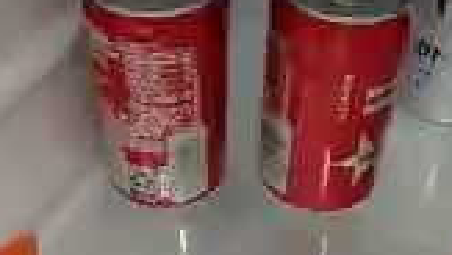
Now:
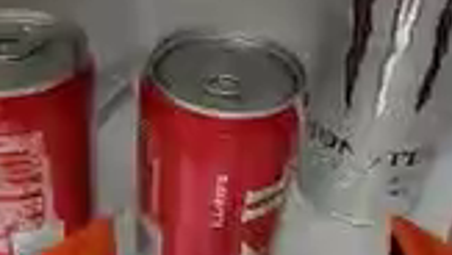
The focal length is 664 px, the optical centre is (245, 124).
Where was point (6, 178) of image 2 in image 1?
[164, 88]
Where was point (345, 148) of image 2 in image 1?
[437, 55]
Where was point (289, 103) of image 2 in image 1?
[402, 10]
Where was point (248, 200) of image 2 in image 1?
[368, 96]
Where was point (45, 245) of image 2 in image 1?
[192, 146]
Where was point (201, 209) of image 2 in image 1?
[326, 106]
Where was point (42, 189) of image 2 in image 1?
[192, 97]
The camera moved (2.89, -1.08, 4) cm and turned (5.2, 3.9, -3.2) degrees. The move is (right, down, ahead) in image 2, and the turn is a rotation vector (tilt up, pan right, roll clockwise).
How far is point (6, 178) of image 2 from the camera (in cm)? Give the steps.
Same point in image 1: (164, 88)
Lens distortion: small
With the camera's turn undone = (164, 88) rotated by (-5.2, -3.9, 3.2) degrees = (118, 142)
Parallax in x = 118 - 6 = 112 px
Pixels from centre = 118 - 245 = -127 px
Depth = (focal length * move right - pixels from centre * move ahead) / parallax = (664 * 2.89 - (-127) * 4) / 112 = (1918.96 - (-508)) / 112 = 2426.96 / 112 = 21.7 cm
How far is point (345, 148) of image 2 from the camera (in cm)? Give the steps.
Same point in image 1: (437, 55)
Lens distortion: small
With the camera's turn undone = (437, 55) rotated by (-5.2, -3.9, 3.2) degrees = (390, 125)
Parallax in x = 390 - 345 = 45 px
Pixels from centre = 390 - 245 = 145 px
Depth = (focal length * move right - pixels from centre * move ahead) / parallax = (664 * 2.89 - 145 * 4) / 45 = (1918.96 - 580) / 45 = 1338.96 / 45 = 29.8 cm
